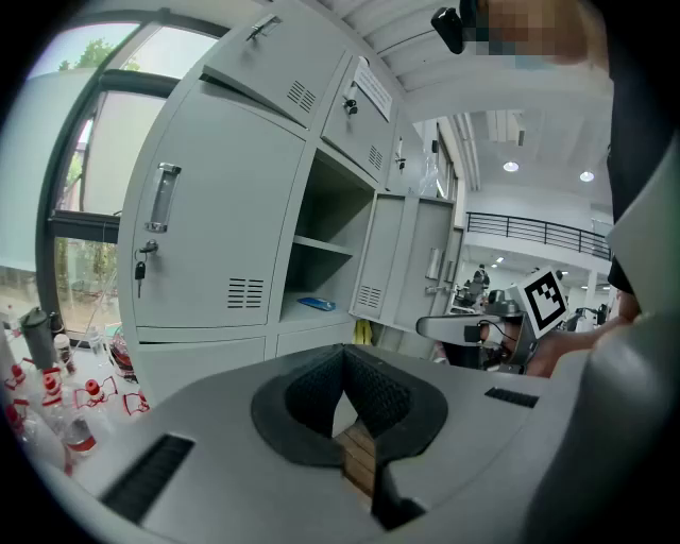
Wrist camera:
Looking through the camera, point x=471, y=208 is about 458.4 cm away.
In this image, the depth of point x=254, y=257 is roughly 29.2 cm.
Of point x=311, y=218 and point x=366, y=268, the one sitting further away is point x=311, y=218.
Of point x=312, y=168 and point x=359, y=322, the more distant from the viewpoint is point x=359, y=322.
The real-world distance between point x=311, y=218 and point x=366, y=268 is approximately 43.8 cm.
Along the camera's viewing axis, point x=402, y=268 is 47.2 cm out.
